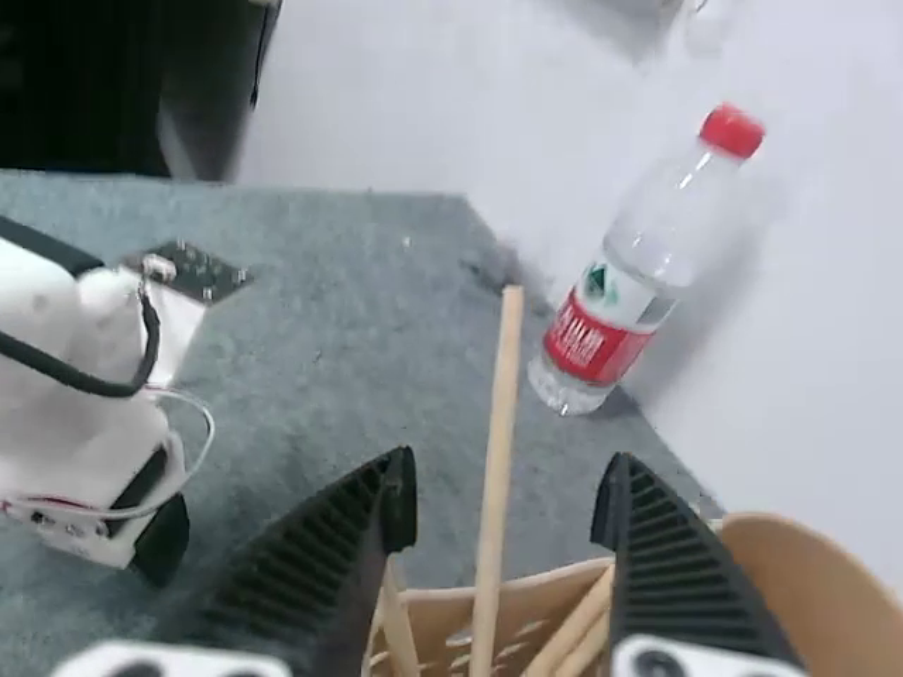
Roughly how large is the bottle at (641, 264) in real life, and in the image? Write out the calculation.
Real size ~ 21.3 cm
Edges: (541, 398), (751, 120)
Size in the image = sqrt((751 - 541)**2 + (398 - 120)**2) = 348 px
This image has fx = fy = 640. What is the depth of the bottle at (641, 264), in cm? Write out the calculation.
Depth = focal length * real size / size in the image = 640 * 21.3 / 348 = 39.2 cm
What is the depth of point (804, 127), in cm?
36.4
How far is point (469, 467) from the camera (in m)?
0.386
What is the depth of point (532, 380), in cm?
45.4
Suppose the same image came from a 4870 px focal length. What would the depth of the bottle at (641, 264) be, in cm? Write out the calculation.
Depth = focal length * real size / size in the image = 4870 * 21.3 / 348 = 298.1 cm
